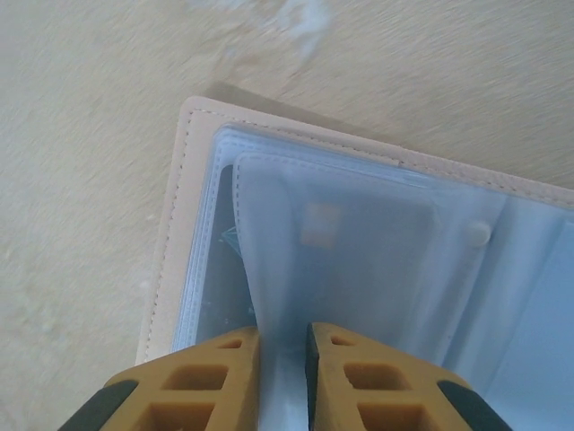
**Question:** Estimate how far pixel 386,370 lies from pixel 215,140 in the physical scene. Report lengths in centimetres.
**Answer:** 7.3 cm

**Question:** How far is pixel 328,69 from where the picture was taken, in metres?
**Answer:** 0.092 m

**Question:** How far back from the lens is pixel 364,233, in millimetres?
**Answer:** 98 mm

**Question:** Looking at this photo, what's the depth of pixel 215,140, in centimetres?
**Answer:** 10.2 cm

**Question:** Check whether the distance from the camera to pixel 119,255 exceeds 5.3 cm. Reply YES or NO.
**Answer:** YES

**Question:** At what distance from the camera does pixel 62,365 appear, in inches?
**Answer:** 4.9 in

